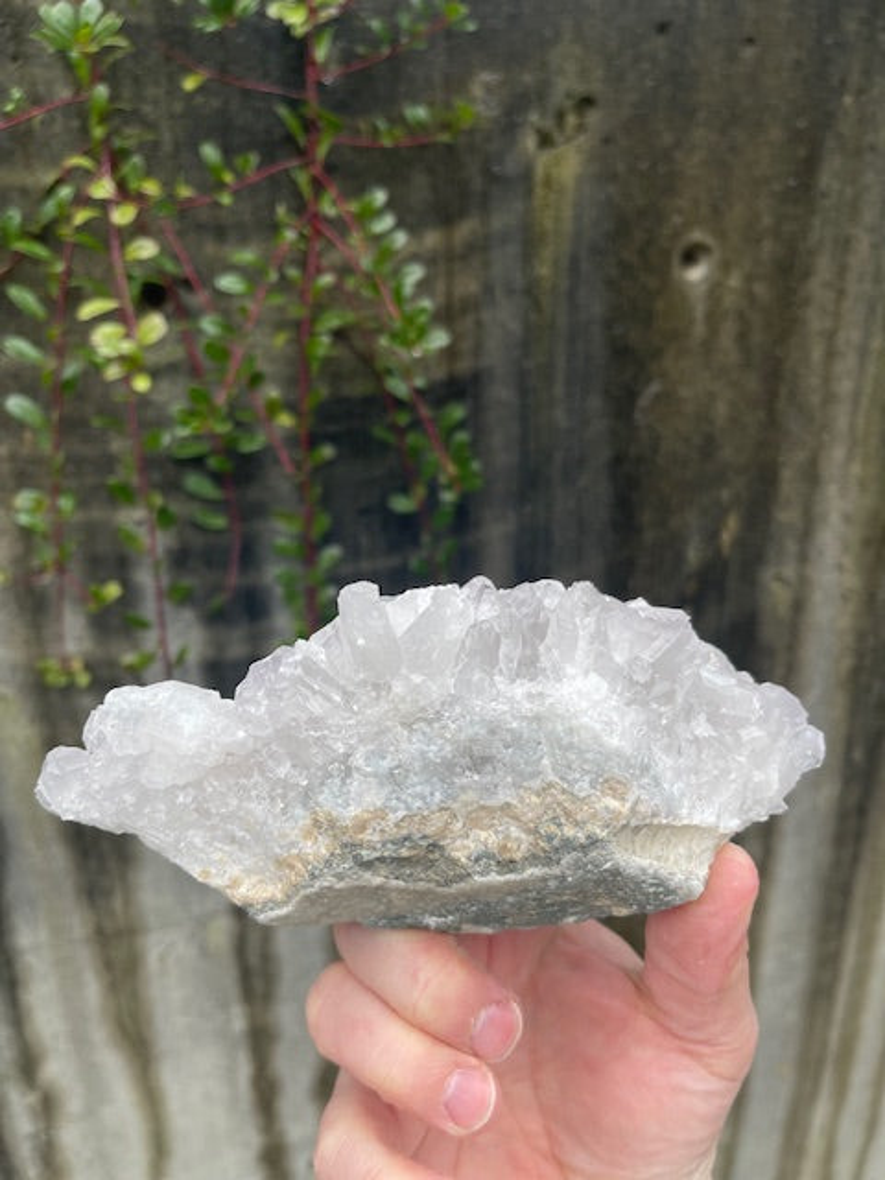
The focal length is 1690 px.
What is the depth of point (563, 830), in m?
0.34
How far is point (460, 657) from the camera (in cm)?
33.5
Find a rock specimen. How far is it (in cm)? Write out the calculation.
Position in the image: (452, 762)
Endpoints: (37, 790), (817, 740)
Size in pixels = √((817 − 37)² + (790 − 740)²) = 782 px
Real size ≈ 16.0 cm
Distance = focal length × real size / size in pixels = 1690 × 16.0 / 782 = 34.6 cm
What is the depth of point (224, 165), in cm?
42.8
